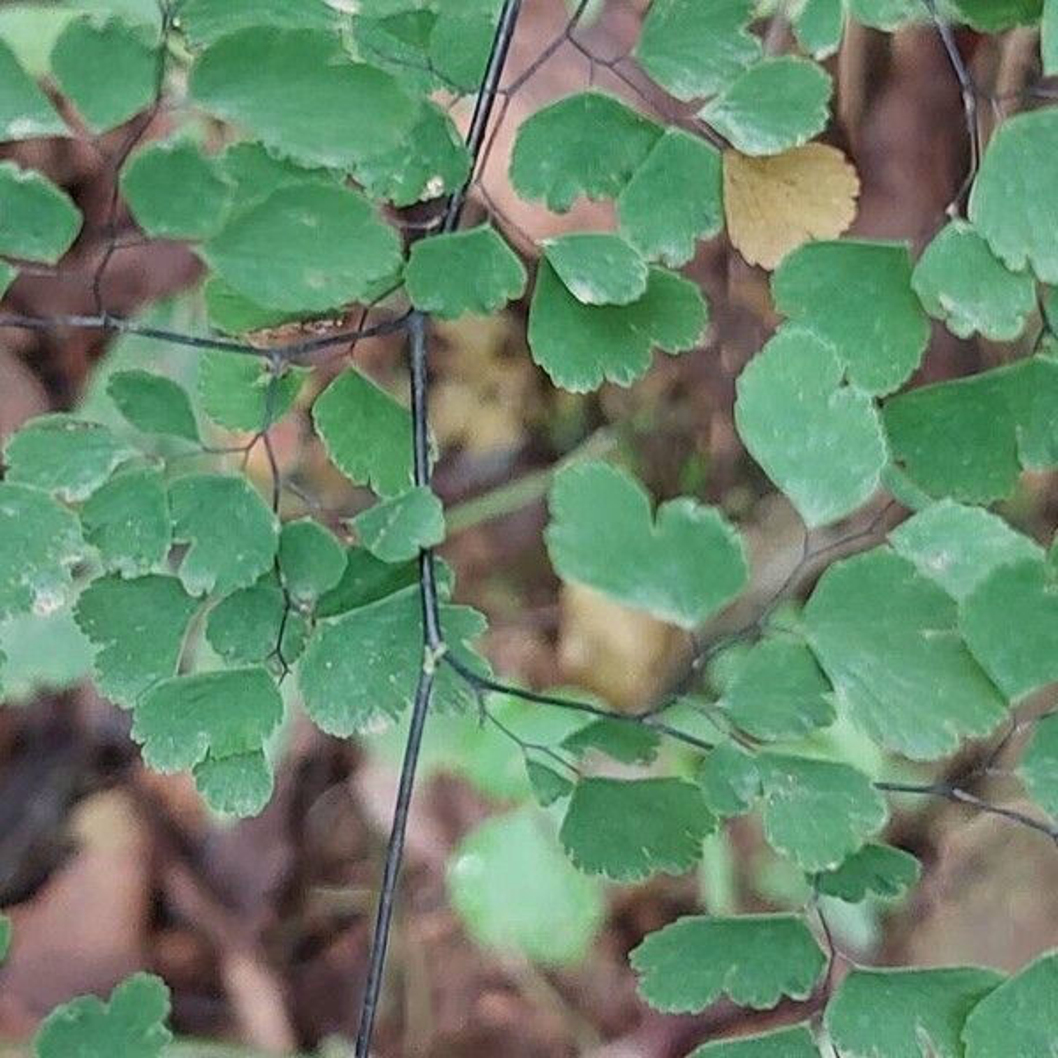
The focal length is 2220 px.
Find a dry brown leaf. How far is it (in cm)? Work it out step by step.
Location: (787, 200)
Endpoints: (729, 221), (857, 177)
Span in the image = √((857 - 729)² + (221 - 177)²) = 135 px
Actual span ≈ 1.1 cm
Depth = focal length × actual span / span in the image = 2220 × 1.1 / 135 = 18.1 cm
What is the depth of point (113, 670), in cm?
16.7
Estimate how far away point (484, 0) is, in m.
0.164
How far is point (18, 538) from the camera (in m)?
0.156
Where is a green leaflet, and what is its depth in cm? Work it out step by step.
Location: (302, 96)
Endpoints: (196, 62), (411, 127)
Span in the image = √((411 - 196)² + (127 - 62)²) = 225 px
Actual span ≈ 1.5 cm
Depth = focal length × actual span / span in the image = 2220 × 1.5 / 225 = 14.8 cm
